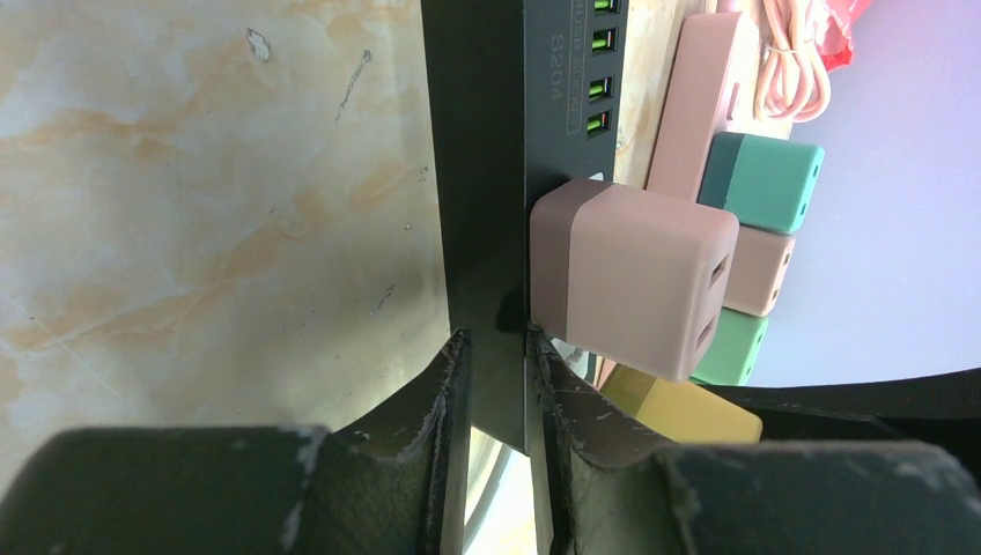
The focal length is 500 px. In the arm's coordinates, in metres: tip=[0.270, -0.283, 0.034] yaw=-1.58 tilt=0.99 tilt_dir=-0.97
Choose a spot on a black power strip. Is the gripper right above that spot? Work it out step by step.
Black power strip: at (522, 57)
Spot straight below the gripper: (498, 342)
Error right in the picture ≈ -0.009 m (measured parallel to the ground, though from here the point appears right of the landing spot)
Error up in the picture ≈ 0.077 m
Picture right, in the arm's axes = (cos(yaw), sin(yaw)) = (cos(-1.58), sin(-1.58)) = (-0.009, -1.000)
Picture up, in the arm's axes = (-sin(yaw), cos(yaw)) = (1.000, -0.009)
Move = error right × picture right + error up × picture up = -0.009 × (-0.009, -1.000) + 0.077 × (1.000, -0.009) = (0.077, 0.008) m
Target = tip + move = (0.270, -0.283) + (0.077, 0.008) = (0.347, -0.275) m
Distance to move = √(0.077² + 0.008²) = 0.077 m
Lined up (within 0.02 m)? 0.077 ≥ 0.02, so no
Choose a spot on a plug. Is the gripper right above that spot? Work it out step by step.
Plug: at (632, 248)
Spot straight below the gripper: (498, 342)
Error right in the picture ≈ -0.001 m
Error up in the picture ≈ 0.038 m
Picture right, in the arm's axes = (cos(yaw), sin(yaw)) = (cos(-1.58), sin(-1.58)) = (-0.009, -1.000)
Picture up, in the arm's axes = (-sin(yaw), cos(yaw)) = (1.000, -0.009)
Move = error right × picture right + error up × picture up = -0.001 × (-0.009, -1.000) + 0.038 × (1.000, -0.009) = (0.038, 0.001) m
Target = tip + move = (0.270, -0.283) + (0.038, 0.001) = (0.308, -0.282) m
Distance to move = √(0.038² + 0.001²) = 0.038 m
Lined up (within 0.02 m)? 0.038 ≥ 0.02, so no
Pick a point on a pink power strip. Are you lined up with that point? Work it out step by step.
Pink power strip: at (720, 35)
Spot straight below the gripper: (498, 342)
Error right in the picture ≈ 0.161 m
Error up in the picture ≈ 0.093 m
Picture right, in the arm's axes = (cos(yaw), sin(yaw)) = (cos(-1.58), sin(-1.58)) = (-0.009, -1.000)
Picture up, in the arm's axes = (-sin(yaw), cos(yaw)) = (1.000, -0.009)
Move = error right × picture right + error up × picture up = 0.161 × (-0.009, -1.000) + 0.093 × (1.000, -0.009) = (0.092, -0.162) m
Target = tip + move = (0.270, -0.283) + (0.092, -0.162) = (0.362, -0.445) m
Distance to move = √(0.092² + (-0.162)²) = 0.186 m
Lined up (within 0.02 m)? 0.186 ≥ 0.02, so no
